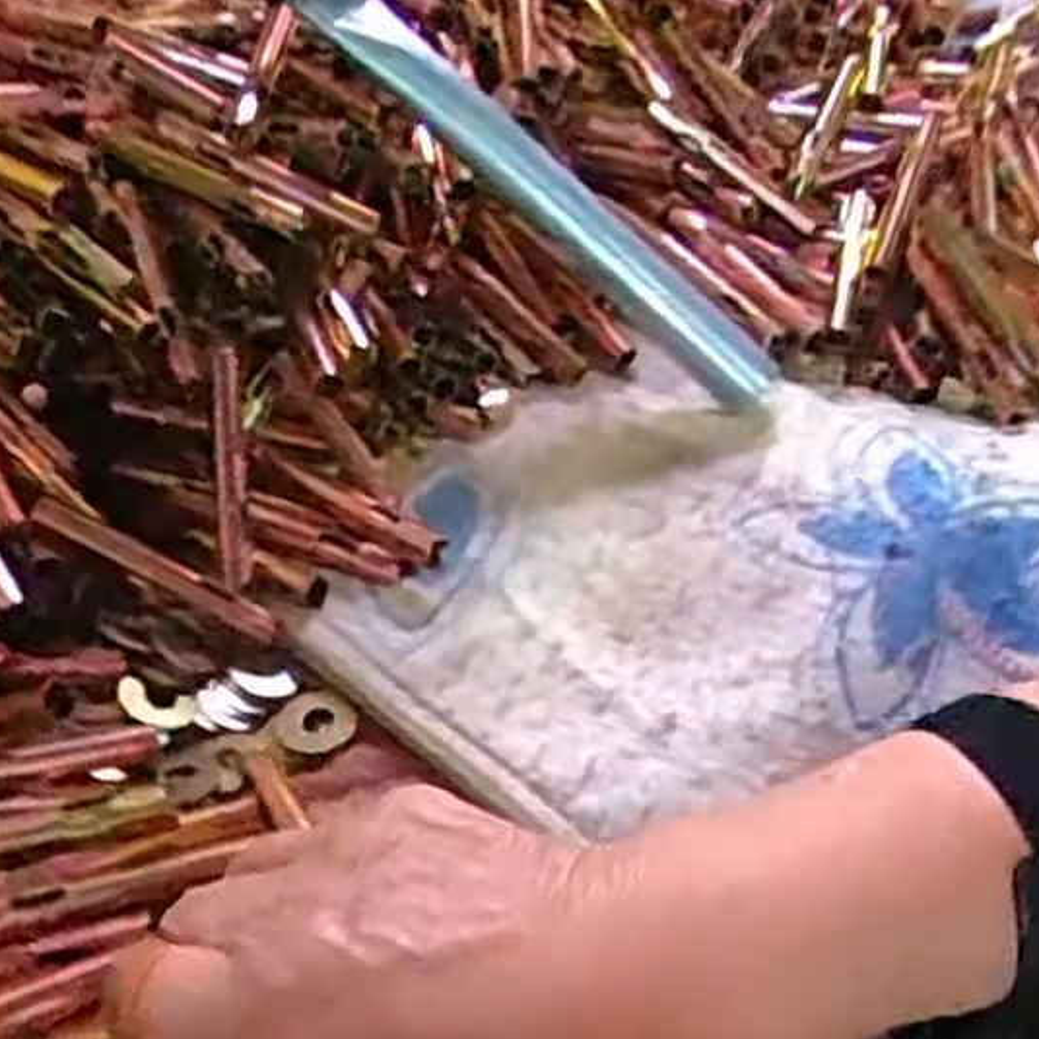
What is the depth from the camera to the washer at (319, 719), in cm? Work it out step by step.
Edges: (269, 724), (358, 724)
Physical size parallel to the image plane ≈ 2.7 cm
Size in the image = 358 − 269 = 89 px
Focal length ≈ 1400 px
Distance = focal length × physical size / size in the image = 1400 × 2.7 / 89 = 42.5 cm
